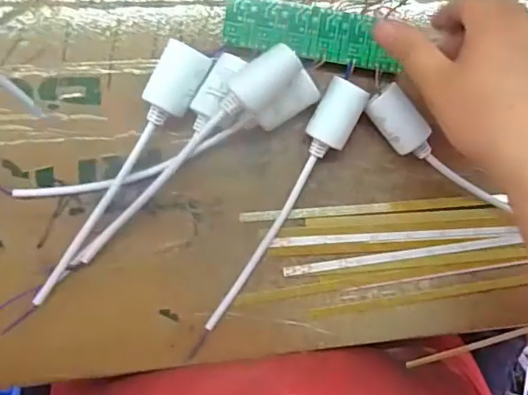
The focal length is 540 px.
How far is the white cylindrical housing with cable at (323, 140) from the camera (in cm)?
35.6
